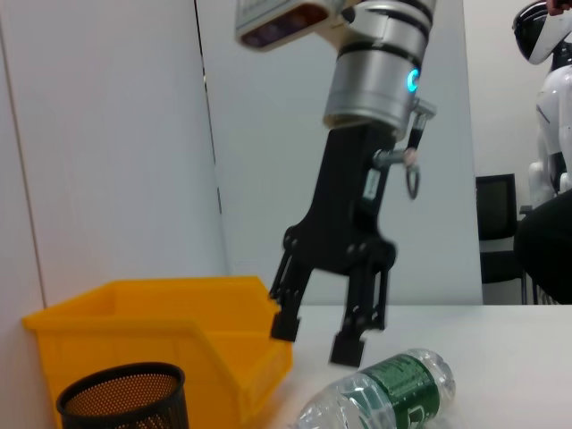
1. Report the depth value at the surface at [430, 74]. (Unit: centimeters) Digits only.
74.4
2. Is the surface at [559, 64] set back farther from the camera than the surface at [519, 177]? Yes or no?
no
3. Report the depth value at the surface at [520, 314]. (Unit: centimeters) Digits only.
71.9
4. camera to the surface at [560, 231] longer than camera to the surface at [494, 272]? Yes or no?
no
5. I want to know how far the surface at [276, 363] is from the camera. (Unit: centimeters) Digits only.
50.8
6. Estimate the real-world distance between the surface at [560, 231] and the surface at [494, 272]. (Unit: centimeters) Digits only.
121.3
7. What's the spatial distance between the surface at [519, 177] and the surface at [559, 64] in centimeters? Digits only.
82.5
